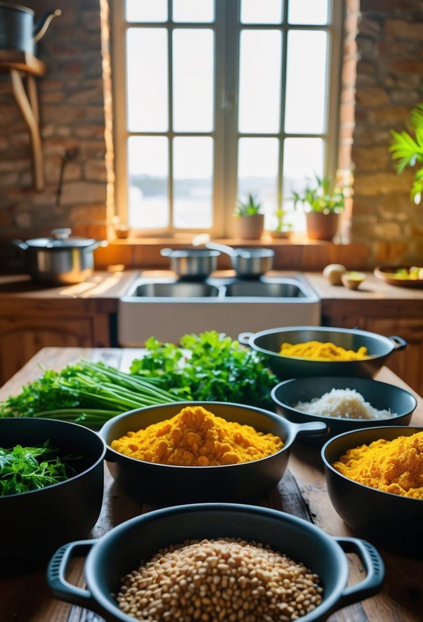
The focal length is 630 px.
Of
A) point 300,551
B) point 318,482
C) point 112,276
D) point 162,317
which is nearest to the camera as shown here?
point 300,551

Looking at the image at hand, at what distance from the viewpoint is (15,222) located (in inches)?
138

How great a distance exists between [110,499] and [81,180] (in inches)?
102

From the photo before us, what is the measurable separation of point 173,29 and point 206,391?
274cm

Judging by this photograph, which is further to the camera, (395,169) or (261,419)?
(395,169)

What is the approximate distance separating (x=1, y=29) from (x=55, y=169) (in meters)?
0.77

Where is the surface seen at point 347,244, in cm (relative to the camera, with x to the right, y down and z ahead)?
(77, -37, 354)

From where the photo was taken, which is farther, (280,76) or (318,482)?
(280,76)

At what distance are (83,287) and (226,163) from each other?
4.01 feet

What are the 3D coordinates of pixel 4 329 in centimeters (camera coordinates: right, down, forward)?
(-94, 8, 287)

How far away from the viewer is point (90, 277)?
3.32 m

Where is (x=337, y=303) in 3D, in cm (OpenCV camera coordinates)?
(58, -4, 287)

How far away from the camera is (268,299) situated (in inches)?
112

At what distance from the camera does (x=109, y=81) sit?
11.6 ft

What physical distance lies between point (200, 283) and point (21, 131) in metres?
1.28

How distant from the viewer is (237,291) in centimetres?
331

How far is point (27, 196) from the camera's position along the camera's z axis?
3.46 meters

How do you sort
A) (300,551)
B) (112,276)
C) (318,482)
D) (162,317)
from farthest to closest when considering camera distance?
(112,276), (162,317), (318,482), (300,551)

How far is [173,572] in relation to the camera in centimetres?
82

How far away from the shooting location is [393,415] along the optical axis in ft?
4.49

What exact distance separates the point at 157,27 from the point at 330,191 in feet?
4.48

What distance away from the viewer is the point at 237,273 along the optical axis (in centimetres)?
331
